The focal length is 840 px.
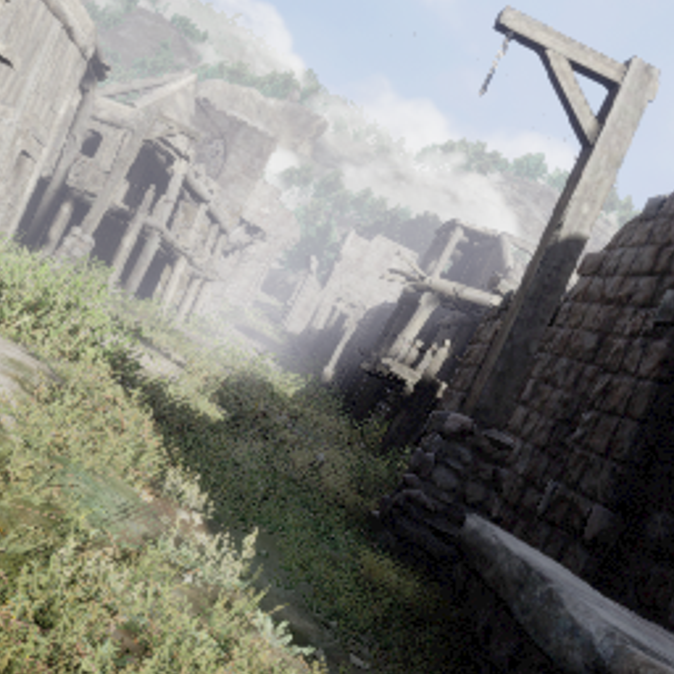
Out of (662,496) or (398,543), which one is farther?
(662,496)

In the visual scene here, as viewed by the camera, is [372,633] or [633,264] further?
[633,264]

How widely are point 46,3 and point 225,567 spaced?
15.8 metres

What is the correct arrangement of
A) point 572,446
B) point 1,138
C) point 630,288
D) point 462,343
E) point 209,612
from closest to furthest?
point 209,612 → point 572,446 → point 630,288 → point 1,138 → point 462,343

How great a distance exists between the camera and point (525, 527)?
10970mm

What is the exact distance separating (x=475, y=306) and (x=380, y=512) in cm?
1887

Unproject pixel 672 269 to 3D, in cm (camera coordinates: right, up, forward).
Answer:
(383, 89, 1022)

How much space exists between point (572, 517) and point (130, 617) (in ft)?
23.2

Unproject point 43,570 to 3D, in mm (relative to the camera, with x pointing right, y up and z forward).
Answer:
(-983, -739, 2896)

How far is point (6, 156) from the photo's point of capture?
18029 mm

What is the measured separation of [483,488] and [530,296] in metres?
1.64

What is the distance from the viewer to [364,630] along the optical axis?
4.64 metres

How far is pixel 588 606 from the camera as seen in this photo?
14.1ft

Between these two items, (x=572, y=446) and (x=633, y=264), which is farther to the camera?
(x=633, y=264)

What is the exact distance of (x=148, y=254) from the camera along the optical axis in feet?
86.4

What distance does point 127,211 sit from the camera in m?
25.1

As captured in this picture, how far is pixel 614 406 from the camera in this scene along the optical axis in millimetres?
9552

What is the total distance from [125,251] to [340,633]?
67.9 feet

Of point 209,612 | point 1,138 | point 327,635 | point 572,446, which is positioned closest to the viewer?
point 209,612

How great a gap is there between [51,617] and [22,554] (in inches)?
24.5

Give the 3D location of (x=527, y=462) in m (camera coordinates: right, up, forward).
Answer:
(2.39, -1.47, 11.73)

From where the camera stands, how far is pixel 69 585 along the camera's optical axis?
10.5 ft

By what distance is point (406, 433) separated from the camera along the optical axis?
16953 mm
